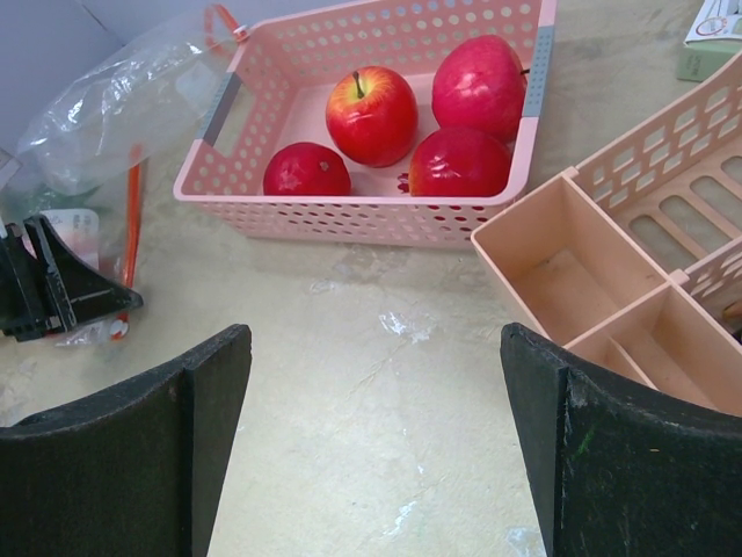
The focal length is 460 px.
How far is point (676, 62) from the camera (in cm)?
35.5
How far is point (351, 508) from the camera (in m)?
0.312
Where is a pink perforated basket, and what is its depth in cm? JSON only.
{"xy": [292, 60], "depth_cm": 47.9}
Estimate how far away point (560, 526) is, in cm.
10.2
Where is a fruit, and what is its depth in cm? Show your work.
Location: (372, 105)
Endpoints: (372, 66), (372, 166)
Apparent size = 166 - 66 = 100 px
True size: about 8.0 cm
Distance = focal length * true size / apparent size = 460 * 8.0 / 100 = 36.8 cm
